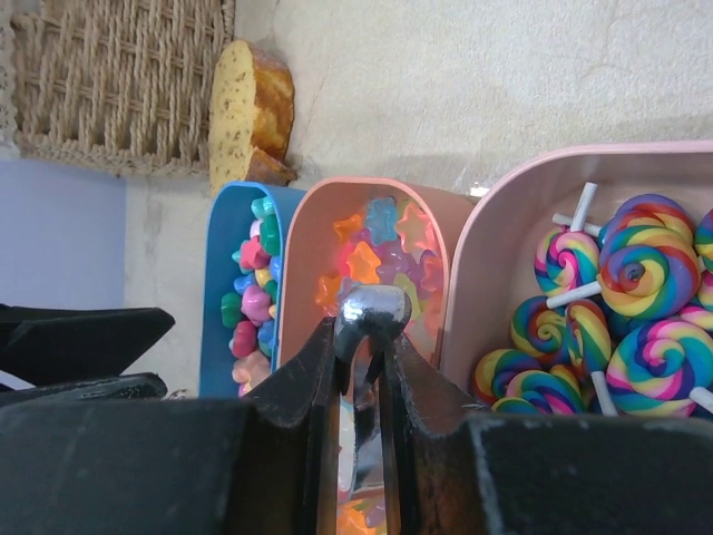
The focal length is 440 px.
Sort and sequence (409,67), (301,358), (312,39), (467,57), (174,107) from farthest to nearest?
(174,107) > (312,39) > (409,67) > (467,57) > (301,358)

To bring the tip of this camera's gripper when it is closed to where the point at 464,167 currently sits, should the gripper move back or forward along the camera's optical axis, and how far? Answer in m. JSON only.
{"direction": "forward", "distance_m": 0.039}

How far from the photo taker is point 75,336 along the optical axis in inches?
8.68

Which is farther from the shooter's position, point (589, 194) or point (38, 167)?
point (38, 167)

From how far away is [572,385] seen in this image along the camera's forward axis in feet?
0.437

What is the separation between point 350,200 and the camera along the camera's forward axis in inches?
8.12

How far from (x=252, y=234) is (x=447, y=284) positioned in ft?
0.610

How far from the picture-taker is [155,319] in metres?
0.230

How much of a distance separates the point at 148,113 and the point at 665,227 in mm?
337

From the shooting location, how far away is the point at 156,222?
53.0 cm

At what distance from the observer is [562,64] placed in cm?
15.6

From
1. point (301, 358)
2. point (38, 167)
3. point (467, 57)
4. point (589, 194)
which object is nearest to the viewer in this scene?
point (301, 358)

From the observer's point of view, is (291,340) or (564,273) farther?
(291,340)

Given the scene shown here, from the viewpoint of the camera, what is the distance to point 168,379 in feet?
1.636

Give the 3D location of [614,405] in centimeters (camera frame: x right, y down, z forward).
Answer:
(6.9, 3.6, 12.0)

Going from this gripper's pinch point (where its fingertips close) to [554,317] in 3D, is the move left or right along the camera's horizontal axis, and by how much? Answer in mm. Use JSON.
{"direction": "right", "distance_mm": 65}

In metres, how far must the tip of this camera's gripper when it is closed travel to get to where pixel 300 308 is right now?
0.081

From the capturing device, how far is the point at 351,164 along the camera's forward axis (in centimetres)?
24.5

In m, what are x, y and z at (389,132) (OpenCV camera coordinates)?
(0.012, -0.072, 0.223)

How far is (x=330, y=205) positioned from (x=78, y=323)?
0.460ft

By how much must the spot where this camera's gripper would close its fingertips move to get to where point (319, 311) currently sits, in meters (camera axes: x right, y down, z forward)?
(-0.022, 0.001, 0.076)

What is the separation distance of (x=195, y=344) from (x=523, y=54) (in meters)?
0.385

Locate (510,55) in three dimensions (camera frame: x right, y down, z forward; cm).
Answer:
(5.7, -8.6, 17.1)

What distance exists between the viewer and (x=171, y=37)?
0.327 m

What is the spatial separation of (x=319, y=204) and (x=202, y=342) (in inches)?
5.94

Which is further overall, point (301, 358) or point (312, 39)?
point (312, 39)

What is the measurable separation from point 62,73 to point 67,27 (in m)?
0.029
